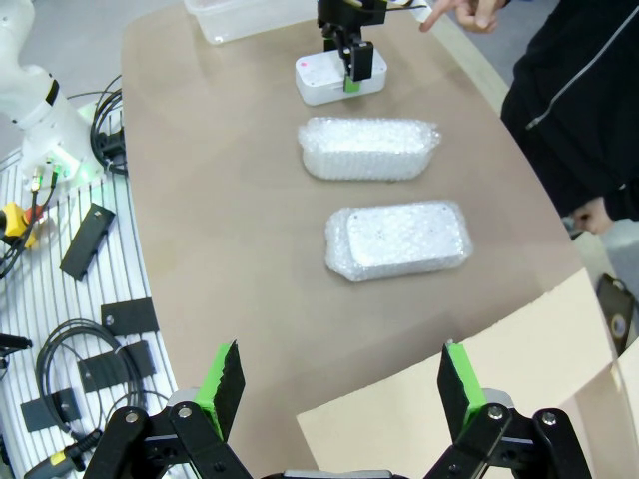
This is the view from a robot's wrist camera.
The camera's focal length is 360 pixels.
In this image, the depth of the surface at (429, 141) is roughly 17 inches.
The camera is separated from the surface at (19, 189) by 26 inches.
The segment joining the surface at (111, 451) and the surface at (429, 141) has a length of 17 inches.
The surface at (111, 451) lies at roughly 3 inches from the camera.
